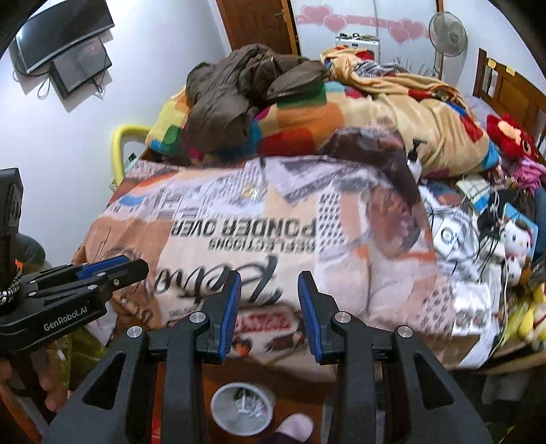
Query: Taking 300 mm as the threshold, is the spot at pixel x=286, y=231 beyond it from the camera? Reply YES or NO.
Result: YES
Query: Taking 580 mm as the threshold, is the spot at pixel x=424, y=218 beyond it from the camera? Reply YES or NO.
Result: NO
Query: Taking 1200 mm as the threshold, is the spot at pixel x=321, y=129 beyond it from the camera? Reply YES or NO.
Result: NO
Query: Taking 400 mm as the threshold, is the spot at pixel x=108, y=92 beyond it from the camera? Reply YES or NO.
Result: YES
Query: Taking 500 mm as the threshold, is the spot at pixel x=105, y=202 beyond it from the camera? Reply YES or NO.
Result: YES
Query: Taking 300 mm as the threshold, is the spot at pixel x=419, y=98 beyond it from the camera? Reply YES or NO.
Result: YES
